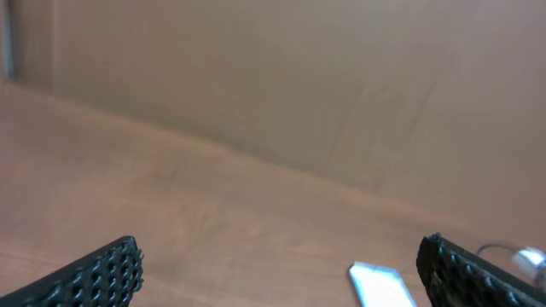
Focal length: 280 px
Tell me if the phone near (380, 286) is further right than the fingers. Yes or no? Yes.
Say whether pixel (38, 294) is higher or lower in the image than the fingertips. Lower.
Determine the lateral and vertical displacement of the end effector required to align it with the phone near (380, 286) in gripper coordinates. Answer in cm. 14.4cm right / 25.2cm down.
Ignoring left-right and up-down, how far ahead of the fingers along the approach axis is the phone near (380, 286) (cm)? 18.5cm.
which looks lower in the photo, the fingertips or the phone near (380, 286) The phone near (380, 286).
